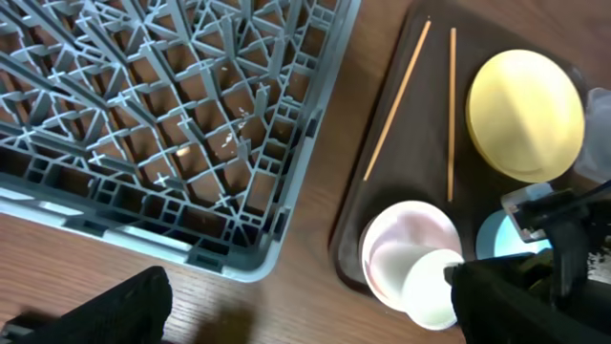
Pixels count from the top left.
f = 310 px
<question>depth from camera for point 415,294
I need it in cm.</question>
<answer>approx. 29.3 centimeters</answer>
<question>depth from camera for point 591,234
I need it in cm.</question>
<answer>approx. 44.2 centimeters</answer>
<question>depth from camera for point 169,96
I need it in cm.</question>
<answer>approx. 34.6 centimeters</answer>
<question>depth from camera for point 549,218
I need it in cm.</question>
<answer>approx. 22.5 centimeters</answer>
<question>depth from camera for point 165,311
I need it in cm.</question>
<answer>approx. 9.3 centimeters</answer>
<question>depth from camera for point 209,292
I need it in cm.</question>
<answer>approx. 34.4 centimeters</answer>
